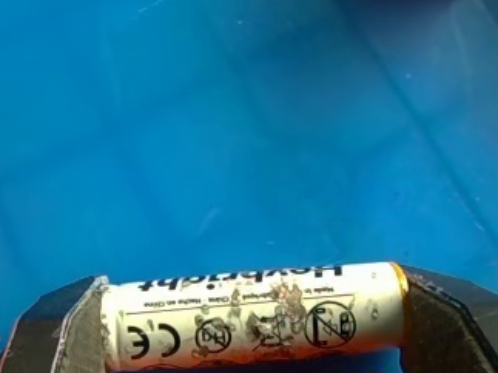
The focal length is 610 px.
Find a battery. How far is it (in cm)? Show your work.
Pixel: (286, 312)
Edge pixels: (104, 329), (403, 303)
Size in pixels = √((403 − 104)² + (329 − 303)²) = 300 px
Actual size ≈ 4.8 cm
Distance = focal length × actual size ÷ size in pixels = 610 × 4.8 ÷ 300 = 9.8 cm
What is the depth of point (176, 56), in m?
0.125
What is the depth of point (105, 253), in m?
0.116
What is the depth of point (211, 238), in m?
0.116
